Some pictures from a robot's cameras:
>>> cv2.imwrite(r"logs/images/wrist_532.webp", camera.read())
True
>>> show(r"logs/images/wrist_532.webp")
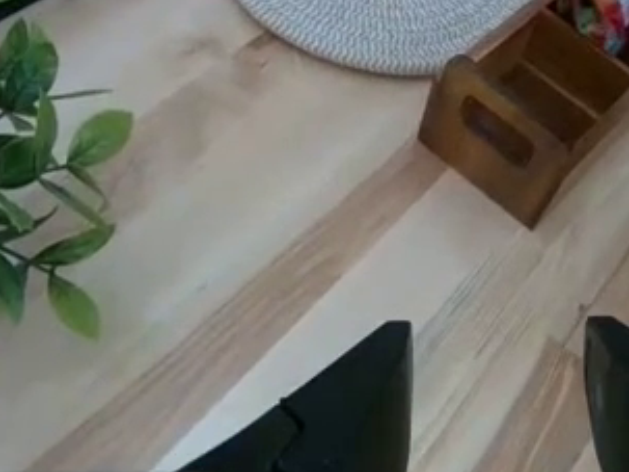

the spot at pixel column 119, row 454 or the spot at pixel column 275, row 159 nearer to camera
spot at pixel column 119, row 454
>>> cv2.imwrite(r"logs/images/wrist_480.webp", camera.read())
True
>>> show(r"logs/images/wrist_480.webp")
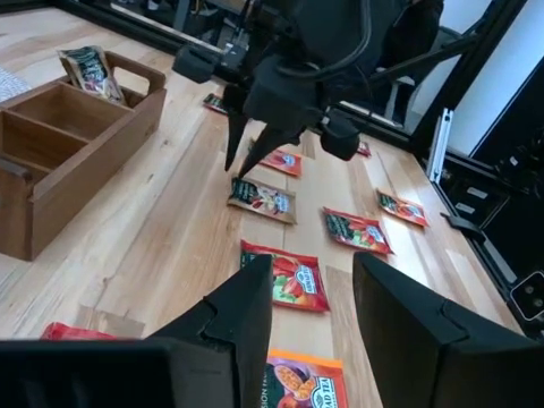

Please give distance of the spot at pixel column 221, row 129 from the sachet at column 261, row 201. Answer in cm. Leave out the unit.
16.0
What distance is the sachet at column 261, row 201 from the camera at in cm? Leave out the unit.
39.2
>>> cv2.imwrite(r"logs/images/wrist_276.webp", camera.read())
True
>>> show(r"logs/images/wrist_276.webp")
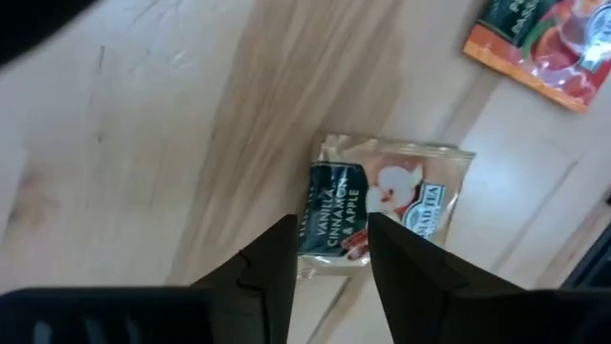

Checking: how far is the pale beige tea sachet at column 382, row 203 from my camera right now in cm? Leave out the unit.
14.2
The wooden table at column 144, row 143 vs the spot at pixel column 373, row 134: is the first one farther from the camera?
no
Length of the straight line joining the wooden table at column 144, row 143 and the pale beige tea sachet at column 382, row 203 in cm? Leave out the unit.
10.1
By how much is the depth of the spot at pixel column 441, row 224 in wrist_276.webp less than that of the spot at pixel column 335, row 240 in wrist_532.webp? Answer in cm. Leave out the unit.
16.8
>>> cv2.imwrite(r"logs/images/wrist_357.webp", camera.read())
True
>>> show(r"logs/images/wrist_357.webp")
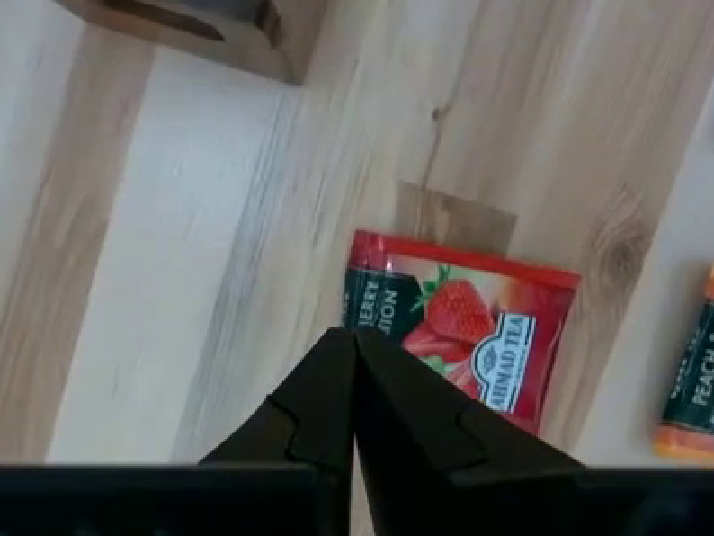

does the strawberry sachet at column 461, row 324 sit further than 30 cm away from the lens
no
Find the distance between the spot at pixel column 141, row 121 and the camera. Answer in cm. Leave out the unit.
19.1
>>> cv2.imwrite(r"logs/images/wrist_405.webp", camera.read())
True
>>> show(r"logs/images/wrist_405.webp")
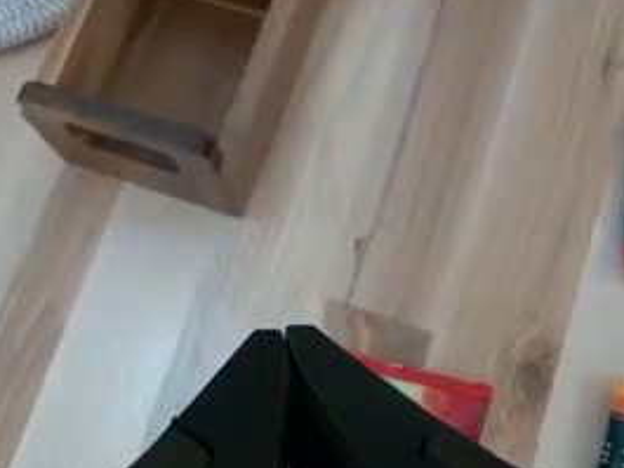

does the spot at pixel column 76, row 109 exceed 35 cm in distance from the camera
no
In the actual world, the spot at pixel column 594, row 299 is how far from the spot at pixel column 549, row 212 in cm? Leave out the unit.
3.5
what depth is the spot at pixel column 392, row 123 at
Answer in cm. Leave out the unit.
30.7
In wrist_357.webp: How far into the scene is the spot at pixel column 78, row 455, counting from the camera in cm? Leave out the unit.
20.4
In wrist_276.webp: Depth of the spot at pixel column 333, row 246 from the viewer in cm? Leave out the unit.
14.3
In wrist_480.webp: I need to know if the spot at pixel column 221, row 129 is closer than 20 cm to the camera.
no
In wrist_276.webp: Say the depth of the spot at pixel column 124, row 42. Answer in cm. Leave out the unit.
9.8
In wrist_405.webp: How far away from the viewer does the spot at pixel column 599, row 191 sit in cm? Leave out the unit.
29.8
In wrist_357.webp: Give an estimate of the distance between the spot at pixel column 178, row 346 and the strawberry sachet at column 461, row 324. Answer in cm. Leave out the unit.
9.7
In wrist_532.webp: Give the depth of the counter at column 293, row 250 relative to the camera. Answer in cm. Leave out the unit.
31.9
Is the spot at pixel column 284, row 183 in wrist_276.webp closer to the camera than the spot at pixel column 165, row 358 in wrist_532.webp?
yes
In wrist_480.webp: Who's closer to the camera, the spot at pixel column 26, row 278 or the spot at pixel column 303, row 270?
spot at pixel column 26, row 278
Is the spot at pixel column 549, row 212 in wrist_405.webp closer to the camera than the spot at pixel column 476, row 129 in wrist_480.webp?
yes
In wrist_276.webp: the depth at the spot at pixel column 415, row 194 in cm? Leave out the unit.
14.5
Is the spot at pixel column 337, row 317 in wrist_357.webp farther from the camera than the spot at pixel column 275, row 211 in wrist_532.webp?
no
